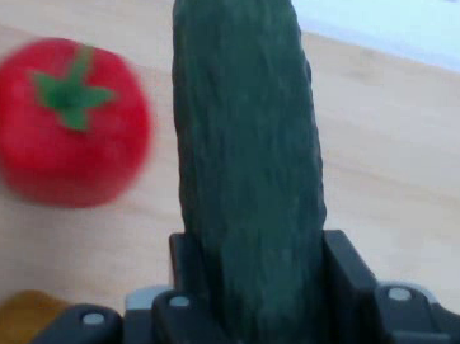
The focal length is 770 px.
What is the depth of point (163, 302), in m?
0.15
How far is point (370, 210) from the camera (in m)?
0.39
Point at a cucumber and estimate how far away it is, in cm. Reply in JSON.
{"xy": [249, 137], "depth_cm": 17.8}
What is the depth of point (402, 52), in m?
0.42
